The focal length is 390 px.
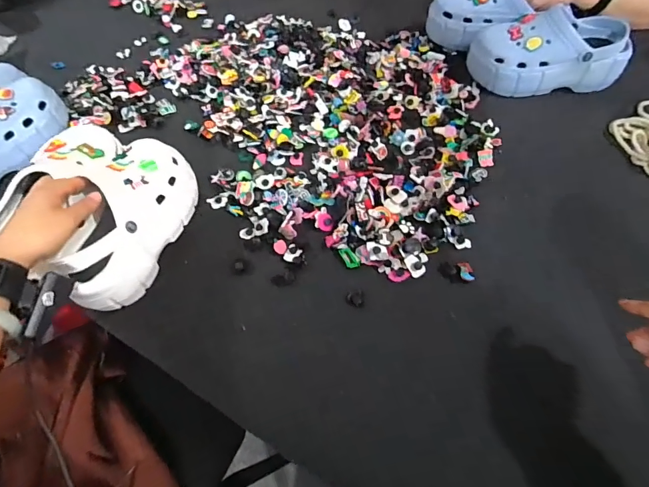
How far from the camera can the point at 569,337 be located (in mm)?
480

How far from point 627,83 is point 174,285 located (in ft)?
2.89

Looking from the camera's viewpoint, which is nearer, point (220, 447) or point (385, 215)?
point (385, 215)

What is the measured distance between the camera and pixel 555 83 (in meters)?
0.66

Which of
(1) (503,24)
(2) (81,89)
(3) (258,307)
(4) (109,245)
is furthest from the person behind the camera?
(2) (81,89)

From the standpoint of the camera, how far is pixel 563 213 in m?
0.56

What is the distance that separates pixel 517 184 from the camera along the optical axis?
576 millimetres

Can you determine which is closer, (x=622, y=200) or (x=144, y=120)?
(x=622, y=200)

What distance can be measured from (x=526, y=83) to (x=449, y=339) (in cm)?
47.2

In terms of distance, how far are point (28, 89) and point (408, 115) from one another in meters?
0.66

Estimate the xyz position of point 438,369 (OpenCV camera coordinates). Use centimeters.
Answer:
(13.8, 15.2, 46.8)

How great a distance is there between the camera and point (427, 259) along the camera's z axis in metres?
0.53

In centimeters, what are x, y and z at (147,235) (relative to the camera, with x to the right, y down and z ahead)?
(-22.3, -1.0, 49.0)

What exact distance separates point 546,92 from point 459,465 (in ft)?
1.97

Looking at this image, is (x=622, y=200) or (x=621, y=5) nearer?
(x=622, y=200)

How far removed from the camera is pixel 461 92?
67.2 cm

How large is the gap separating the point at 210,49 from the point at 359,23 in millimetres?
318

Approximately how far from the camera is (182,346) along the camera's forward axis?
0.50 m

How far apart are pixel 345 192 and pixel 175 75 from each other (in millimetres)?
459

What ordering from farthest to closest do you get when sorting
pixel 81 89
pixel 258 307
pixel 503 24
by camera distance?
pixel 81 89 > pixel 503 24 > pixel 258 307

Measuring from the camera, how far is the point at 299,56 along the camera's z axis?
0.73 m

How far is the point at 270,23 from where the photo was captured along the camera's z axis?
0.83 metres

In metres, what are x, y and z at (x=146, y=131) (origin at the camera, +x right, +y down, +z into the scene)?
(-0.326, -0.205, 0.709)
